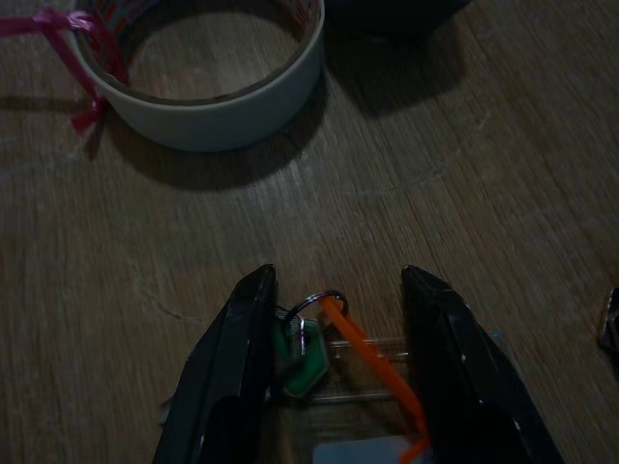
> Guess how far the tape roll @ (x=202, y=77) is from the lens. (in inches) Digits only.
5.2
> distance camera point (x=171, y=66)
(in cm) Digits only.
13.4
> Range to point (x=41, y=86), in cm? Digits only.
13.2
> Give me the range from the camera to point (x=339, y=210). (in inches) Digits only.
4.8
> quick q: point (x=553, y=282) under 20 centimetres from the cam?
Yes
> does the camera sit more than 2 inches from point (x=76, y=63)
Yes
